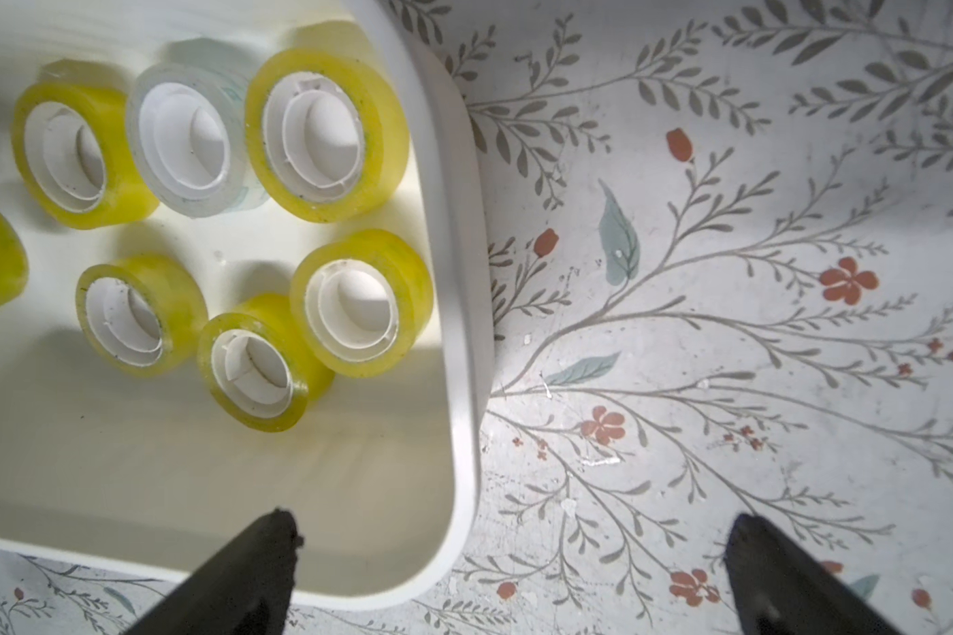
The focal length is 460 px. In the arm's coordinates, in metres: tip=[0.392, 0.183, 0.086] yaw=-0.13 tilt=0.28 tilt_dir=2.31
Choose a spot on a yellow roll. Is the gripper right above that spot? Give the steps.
Yellow roll: pixel (325, 118)
Spot straight below the gripper: (568, 365)
Offset right in the image ≈ -0.081 m
Offset up in the image ≈ 0.080 m
Image right, in the arm's axes = (cos(yaw), sin(yaw)) = (cos(-0.13), sin(-0.13)) = (0.992, -0.130)
Image up, in the arm's axes = (-sin(yaw), cos(yaw)) = (0.130, 0.992)
Move = offset right × image right + offset up × image up = -0.081 × (0.992, -0.130) + 0.080 × (0.130, 0.992) = (-0.070, 0.090) m
New position = tip + move = (0.392, 0.183) + (-0.070, 0.090) = (0.322, 0.273) m
Length of the move = √((-0.070)² + 0.090²) = 0.114 m
Lined up (within 0.02 m)? 0.114 ≥ 0.02, so no
